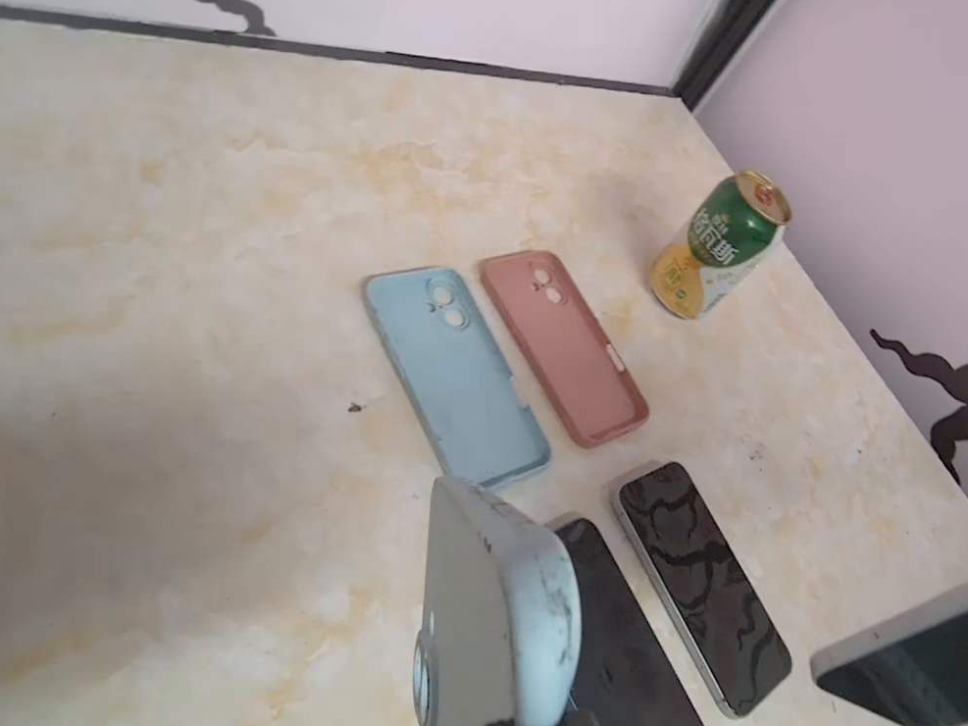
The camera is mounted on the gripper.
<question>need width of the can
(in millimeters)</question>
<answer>60 mm</answer>
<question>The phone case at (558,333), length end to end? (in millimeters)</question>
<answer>153 mm</answer>
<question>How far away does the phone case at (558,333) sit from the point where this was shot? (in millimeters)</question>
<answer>489 mm</answer>
